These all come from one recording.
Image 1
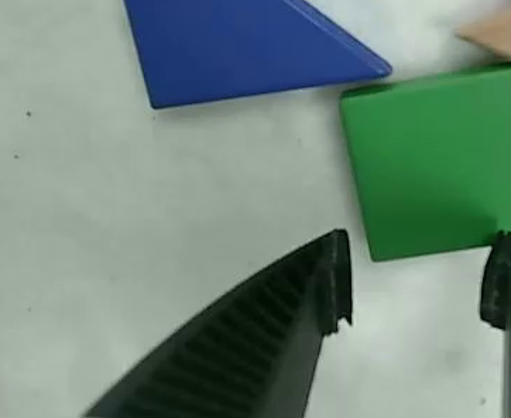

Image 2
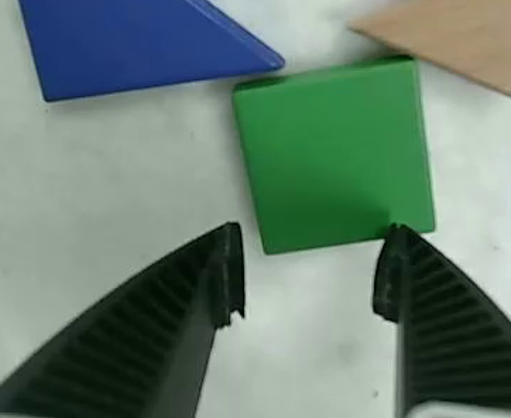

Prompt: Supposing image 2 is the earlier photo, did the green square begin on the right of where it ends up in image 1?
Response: no

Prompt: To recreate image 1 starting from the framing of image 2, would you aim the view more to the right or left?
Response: left

